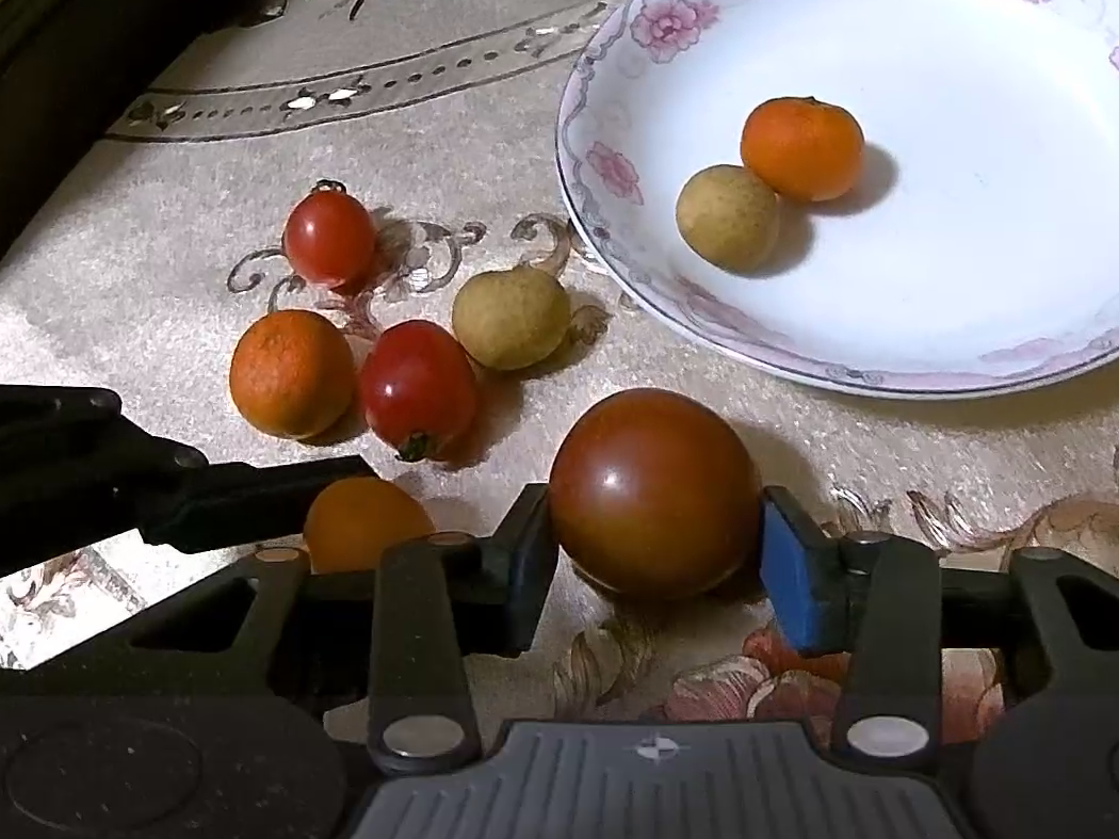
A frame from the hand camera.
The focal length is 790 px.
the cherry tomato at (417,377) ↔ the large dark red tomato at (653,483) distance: 7.8 cm
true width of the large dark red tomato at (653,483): 3.6 cm
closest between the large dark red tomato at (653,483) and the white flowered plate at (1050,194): the large dark red tomato
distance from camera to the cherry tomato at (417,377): 17.8 cm
